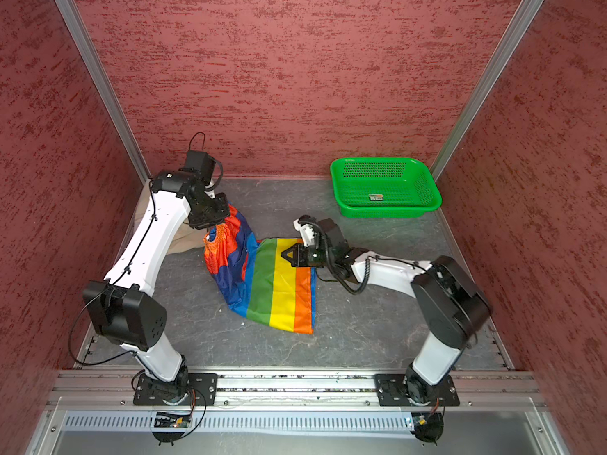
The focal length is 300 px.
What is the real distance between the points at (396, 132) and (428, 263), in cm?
70.1
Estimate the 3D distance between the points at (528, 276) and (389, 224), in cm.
41.8
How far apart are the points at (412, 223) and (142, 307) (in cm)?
98.4
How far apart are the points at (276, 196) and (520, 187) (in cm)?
76.7
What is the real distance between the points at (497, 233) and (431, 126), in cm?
42.9
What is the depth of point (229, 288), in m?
0.805
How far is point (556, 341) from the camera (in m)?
0.714
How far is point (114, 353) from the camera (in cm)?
80.6
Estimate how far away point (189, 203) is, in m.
0.556
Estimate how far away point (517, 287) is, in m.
0.830
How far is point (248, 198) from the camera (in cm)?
117.6
